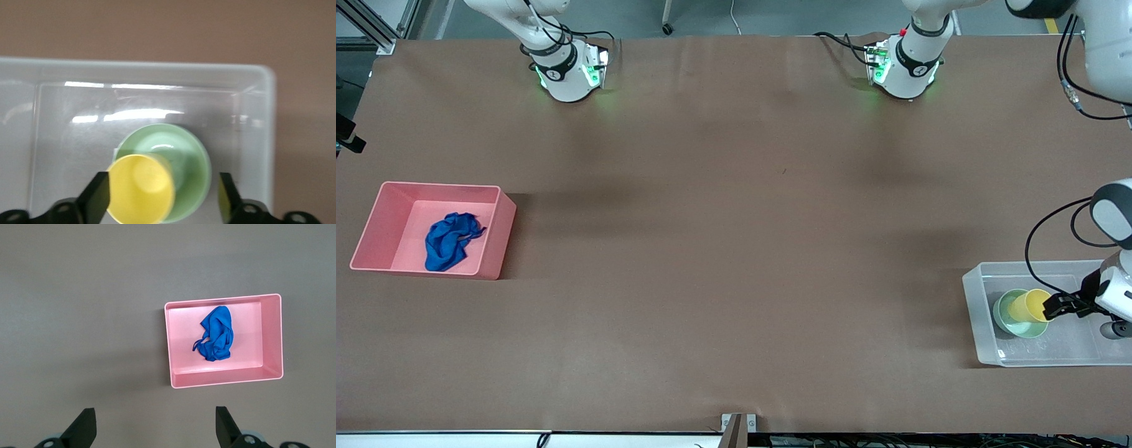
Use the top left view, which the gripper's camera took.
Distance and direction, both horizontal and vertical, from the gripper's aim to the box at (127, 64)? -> 1.8 inches to the left, then 3.6 inches up
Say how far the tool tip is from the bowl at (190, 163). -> Approximately 7.1 inches
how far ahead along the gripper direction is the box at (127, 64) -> Approximately 4.2 inches
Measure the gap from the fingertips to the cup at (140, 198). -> Approximately 6.6 inches
